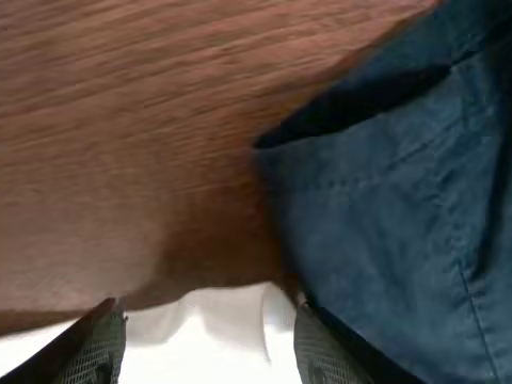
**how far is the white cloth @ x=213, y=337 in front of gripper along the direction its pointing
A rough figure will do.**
around 0.01 meters

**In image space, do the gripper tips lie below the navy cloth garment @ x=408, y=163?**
yes

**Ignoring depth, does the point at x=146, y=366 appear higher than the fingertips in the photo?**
no

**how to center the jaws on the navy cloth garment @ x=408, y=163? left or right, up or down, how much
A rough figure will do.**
0.05 meters to the right and 0.04 meters up

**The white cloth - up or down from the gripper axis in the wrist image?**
down

